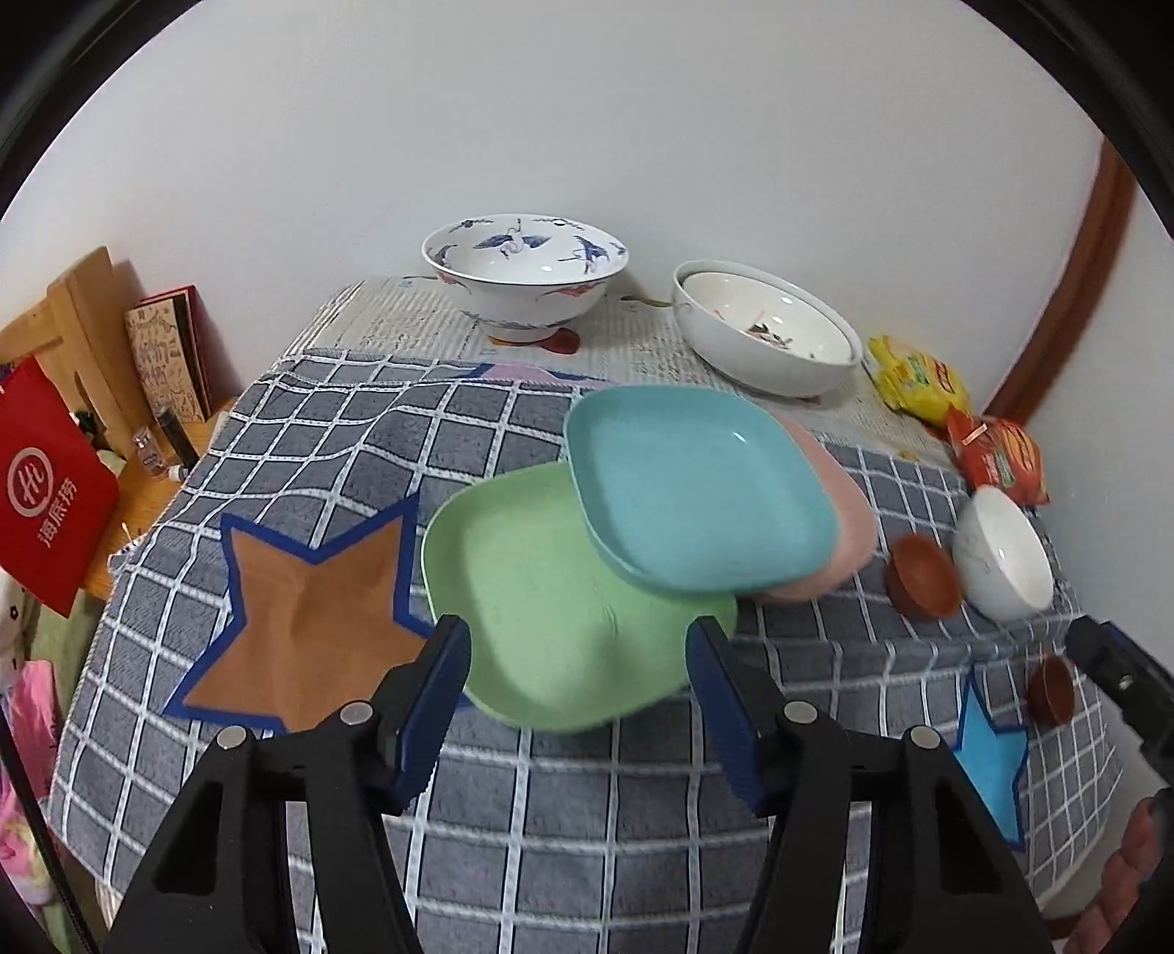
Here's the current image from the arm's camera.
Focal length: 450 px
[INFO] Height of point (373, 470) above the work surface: 1.7 cm
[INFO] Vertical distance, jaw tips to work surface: 8.9 cm
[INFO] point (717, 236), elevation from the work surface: 9.3 cm
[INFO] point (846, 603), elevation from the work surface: 0.0 cm
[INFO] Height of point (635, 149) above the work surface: 17.2 cm
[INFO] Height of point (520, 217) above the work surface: 8.1 cm
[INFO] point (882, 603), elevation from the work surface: 0.0 cm
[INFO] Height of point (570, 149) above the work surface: 16.1 cm
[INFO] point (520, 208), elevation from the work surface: 8.7 cm
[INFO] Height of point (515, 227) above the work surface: 7.1 cm
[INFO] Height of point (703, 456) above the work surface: 3.7 cm
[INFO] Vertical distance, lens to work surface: 21.3 cm
